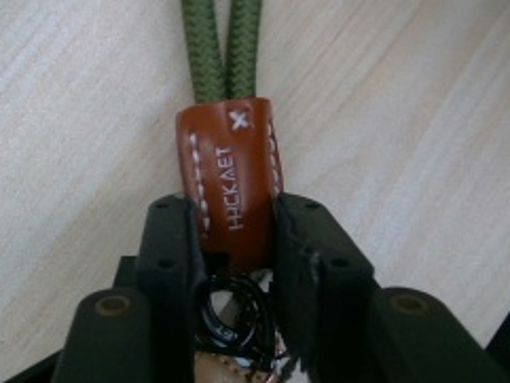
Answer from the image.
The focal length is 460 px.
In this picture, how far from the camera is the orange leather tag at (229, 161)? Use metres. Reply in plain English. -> From the lens, the orange leather tag at (229, 161) is about 0.085 m away.
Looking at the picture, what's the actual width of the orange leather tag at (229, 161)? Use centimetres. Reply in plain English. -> The orange leather tag at (229, 161) is roughly 1.9 cm across.
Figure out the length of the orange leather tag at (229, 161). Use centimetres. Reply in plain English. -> Tip to tip, the orange leather tag at (229, 161) measures about 3.2 cm.
